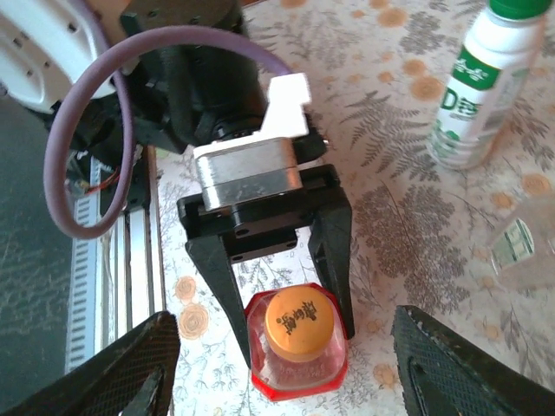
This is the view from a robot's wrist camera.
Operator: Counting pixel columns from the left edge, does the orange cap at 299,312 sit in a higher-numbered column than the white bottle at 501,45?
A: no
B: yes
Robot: A
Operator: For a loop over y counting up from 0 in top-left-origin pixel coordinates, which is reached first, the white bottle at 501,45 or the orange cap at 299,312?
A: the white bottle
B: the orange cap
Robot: A
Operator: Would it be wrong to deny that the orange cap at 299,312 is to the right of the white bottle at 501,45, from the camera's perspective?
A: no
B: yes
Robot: A
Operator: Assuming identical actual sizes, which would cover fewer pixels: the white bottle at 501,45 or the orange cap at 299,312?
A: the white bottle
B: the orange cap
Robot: A
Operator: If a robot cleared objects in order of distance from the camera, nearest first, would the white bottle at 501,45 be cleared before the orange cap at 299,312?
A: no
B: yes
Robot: A
